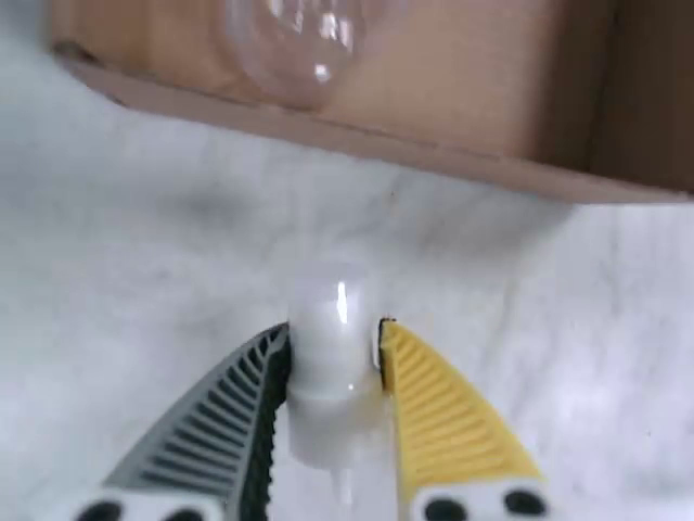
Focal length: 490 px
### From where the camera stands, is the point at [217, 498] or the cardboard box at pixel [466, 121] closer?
the point at [217, 498]

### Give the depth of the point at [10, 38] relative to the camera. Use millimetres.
~138 mm

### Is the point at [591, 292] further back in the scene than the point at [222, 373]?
yes

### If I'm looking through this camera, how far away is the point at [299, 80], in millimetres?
~160 mm

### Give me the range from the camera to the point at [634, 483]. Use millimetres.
~185 mm

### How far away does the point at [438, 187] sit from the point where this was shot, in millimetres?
~168 mm

